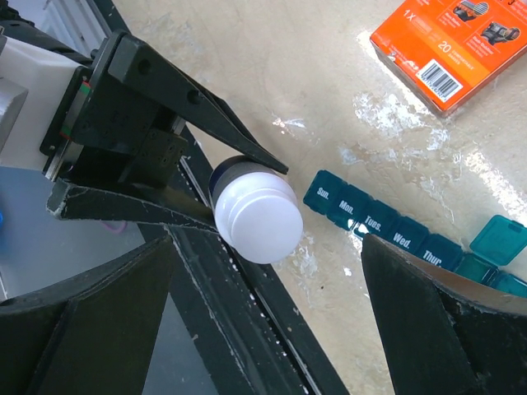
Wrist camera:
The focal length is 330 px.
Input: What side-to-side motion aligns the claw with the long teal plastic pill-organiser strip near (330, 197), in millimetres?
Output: 59 right
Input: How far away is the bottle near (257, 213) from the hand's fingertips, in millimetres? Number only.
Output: 21
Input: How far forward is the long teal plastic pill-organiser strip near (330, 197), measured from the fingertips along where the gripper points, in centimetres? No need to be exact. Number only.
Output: 12
